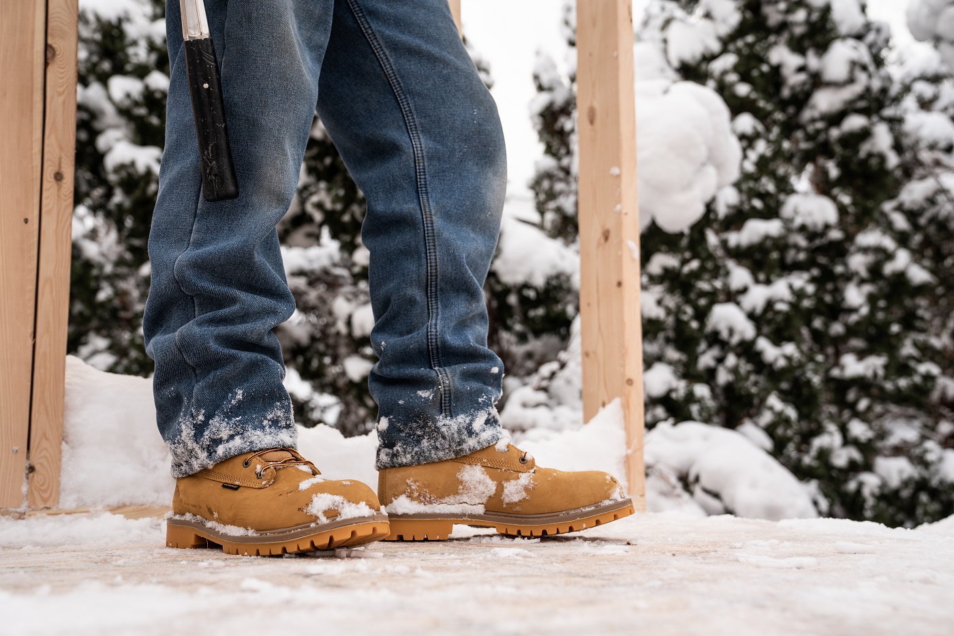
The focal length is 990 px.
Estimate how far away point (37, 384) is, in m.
1.47
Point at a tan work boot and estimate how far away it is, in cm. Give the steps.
Position in the image: (496, 495)
Edges: (378, 495), (632, 502)
Size in pixels = √((632 - 378)² + (502 - 495)²) = 254 px
Real size ≈ 30.5 cm
Distance = focal length × real size / size in pixels = 990 × 30.5 / 254 = 118.9 cm
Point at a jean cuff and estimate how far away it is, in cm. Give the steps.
Position in the image: (436, 438)
Edges: (378, 448), (502, 428)
Size in pixels = √((502 - 378)² + (448 - 428)²) = 126 px
Real size ≈ 15.2 cm
Distance = focal length × real size / size in pixels = 990 × 15.2 / 126 = 119.4 cm
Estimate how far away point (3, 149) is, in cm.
146.9
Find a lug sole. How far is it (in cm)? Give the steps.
Position in the image: (507, 522)
Edges: (392, 530), (634, 512)
Size in pixels = √((634 - 392)² + (530 - 512)²) = 243 px
Real size ≈ 29.1 cm
Distance = focal length × real size / size in pixels = 990 × 29.1 / 243 = 118.6 cm
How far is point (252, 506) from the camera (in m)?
1.02
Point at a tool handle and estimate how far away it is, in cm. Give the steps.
Position in the image: (210, 121)
Edges: (197, 39), (221, 200)
Size in pixels = √((221 - 197)² + (200 - 39)²) = 163 px
Real size ≈ 17.7 cm
Distance = focal length × real size / size in pixels = 990 × 17.7 / 163 = 107.5 cm
